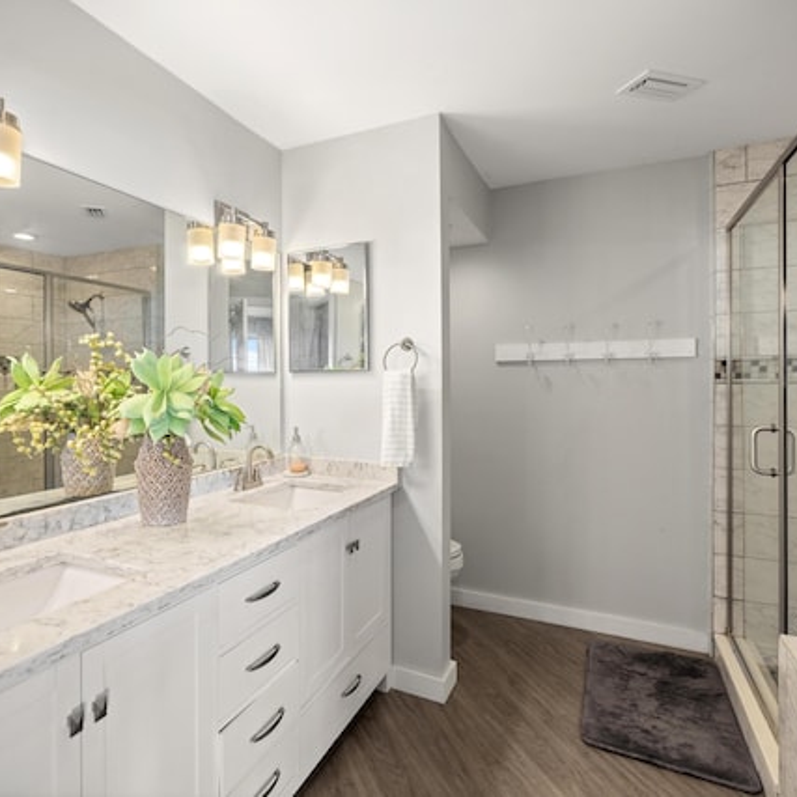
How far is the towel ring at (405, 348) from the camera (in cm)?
230.9
